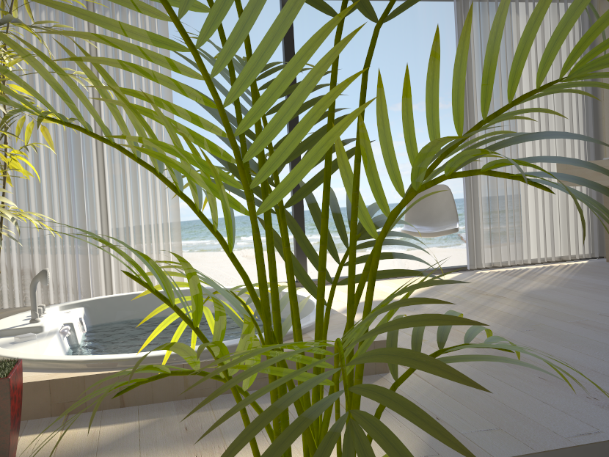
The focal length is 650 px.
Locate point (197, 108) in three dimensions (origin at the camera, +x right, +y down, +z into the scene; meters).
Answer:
(-2.41, -2.71, 14.49)

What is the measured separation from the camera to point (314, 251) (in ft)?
3.26

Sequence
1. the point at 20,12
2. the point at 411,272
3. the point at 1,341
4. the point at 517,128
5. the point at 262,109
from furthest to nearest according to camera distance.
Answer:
1. the point at 517,128
2. the point at 20,12
3. the point at 1,341
4. the point at 411,272
5. the point at 262,109

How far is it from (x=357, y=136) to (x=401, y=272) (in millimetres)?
272

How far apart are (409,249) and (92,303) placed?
40.0 ft

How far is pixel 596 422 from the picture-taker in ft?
6.18

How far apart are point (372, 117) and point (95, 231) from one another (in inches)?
455

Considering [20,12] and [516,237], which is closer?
[20,12]

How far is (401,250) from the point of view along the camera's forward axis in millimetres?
15216

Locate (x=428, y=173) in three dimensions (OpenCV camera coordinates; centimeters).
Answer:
(16, -7, 82)

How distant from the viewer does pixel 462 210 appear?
49.6 feet

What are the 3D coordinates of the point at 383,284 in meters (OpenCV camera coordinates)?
(0.54, 0.39, 4.53)

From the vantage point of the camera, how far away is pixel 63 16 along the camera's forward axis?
406 centimetres

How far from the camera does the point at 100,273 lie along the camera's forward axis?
4.15 meters

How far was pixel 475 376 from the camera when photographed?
7.75 ft

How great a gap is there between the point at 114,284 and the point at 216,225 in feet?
12.0

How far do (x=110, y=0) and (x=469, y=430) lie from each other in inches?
64.6

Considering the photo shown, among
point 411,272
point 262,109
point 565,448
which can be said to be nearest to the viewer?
point 262,109

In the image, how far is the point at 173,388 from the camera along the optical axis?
7.40 feet

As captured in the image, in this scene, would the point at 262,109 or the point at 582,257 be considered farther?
the point at 582,257

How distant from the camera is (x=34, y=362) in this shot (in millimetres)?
2289

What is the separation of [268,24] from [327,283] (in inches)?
444
